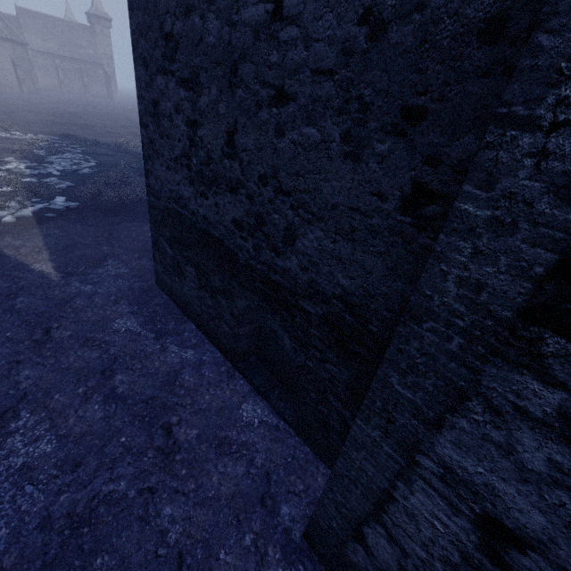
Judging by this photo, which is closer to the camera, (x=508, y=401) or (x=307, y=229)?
(x=508, y=401)

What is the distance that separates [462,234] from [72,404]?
5.43 meters

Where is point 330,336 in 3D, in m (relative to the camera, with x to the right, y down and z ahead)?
(0.51, 0.58, 3.25)

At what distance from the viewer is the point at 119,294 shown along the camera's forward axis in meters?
6.71

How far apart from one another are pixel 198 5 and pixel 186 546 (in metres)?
6.13

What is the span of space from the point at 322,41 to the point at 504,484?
3232 millimetres

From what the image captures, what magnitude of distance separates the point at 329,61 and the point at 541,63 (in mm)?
1741

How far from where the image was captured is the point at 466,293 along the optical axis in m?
1.40

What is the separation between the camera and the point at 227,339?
5.23 metres

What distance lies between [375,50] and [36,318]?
7.07m

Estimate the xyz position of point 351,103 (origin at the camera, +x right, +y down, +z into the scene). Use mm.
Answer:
(532, -1459, 2283)

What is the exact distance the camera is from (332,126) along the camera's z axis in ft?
8.09

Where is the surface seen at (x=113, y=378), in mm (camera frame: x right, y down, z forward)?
(-2888, 1568, 4801)

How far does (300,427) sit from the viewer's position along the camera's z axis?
4305mm

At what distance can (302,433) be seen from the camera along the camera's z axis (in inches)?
169

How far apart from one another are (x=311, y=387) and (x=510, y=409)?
2.64 m

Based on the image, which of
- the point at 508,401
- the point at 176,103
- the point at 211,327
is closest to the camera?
the point at 508,401

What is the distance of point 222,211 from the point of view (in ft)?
13.4

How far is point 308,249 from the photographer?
10.2 ft

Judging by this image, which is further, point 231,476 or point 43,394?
point 43,394

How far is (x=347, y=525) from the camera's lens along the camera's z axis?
8.66 feet

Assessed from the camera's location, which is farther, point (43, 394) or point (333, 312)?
point (43, 394)

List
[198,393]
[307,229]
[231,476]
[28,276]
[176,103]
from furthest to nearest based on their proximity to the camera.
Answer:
[28,276] > [198,393] > [176,103] > [231,476] > [307,229]
